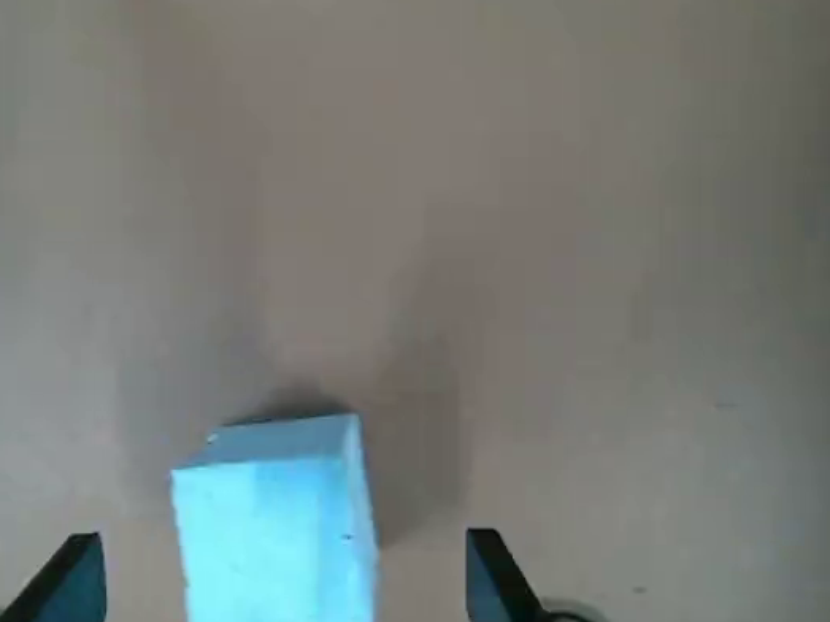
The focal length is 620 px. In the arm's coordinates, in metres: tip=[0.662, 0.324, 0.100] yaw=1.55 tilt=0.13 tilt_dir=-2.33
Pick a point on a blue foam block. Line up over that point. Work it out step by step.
Blue foam block: pixel (275, 548)
Where the gripper would land: (308, 490)
Offset right in the image ≈ -0.011 m
Offset up in the image ≈ -0.018 m
Image right, in the arm's axes = (cos(yaw), sin(yaw)) = (cos(1.55), sin(1.55)) = (0.021, 1.000)
Image up, in the arm's axes = (-sin(yaw), cos(yaw)) = (-1.000, 0.021)
Move = offset right × image right + offset up × image up = -0.011 × (0.021, 1.000) + (-0.018) × (-1.000, 0.021) = (0.018, -0.011) m
Goal = tip + move = (0.662, 0.324) + (0.018, -0.011) = (0.680, 0.313) m
Length of the move = √(0.018² + (-0.011)²) = 0.021 m
Already lined up (within 0.02 m)? 0.021 ≥ 0.02, so no
